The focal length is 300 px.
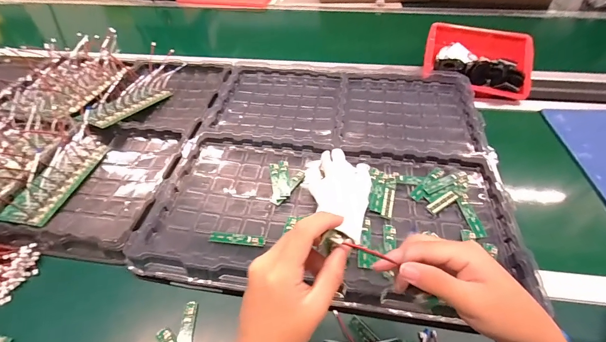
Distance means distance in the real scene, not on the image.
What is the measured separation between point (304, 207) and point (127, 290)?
1.105 ft

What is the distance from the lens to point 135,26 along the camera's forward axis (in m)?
1.313

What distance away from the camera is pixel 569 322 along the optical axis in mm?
398

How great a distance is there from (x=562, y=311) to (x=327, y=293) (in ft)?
1.317

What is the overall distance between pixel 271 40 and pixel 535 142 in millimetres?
1148

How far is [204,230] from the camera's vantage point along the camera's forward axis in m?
0.468

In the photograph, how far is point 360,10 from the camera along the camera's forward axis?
3.917 feet

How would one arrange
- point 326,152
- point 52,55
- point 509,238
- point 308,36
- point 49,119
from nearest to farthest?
point 509,238, point 326,152, point 49,119, point 52,55, point 308,36

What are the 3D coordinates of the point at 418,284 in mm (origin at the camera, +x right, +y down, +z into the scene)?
(89, 87, 230)

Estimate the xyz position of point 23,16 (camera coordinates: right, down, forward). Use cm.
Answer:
(-172.0, -95.0, 183.7)

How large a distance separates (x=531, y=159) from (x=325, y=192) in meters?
0.577

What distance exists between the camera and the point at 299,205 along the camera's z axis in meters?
0.497

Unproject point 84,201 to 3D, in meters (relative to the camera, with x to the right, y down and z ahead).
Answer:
(-0.393, 0.054, 0.535)

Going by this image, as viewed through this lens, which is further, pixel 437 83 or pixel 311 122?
pixel 437 83

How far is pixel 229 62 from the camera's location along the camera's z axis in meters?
0.804

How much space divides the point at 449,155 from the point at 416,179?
7.7 centimetres

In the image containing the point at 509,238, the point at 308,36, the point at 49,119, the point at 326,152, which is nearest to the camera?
the point at 509,238

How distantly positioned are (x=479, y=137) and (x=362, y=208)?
28.7 cm

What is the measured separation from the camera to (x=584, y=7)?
1.179 m

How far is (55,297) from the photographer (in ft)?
1.457

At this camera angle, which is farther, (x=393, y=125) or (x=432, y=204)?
(x=393, y=125)

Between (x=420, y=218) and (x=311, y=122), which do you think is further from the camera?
(x=311, y=122)

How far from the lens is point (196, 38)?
1448 mm
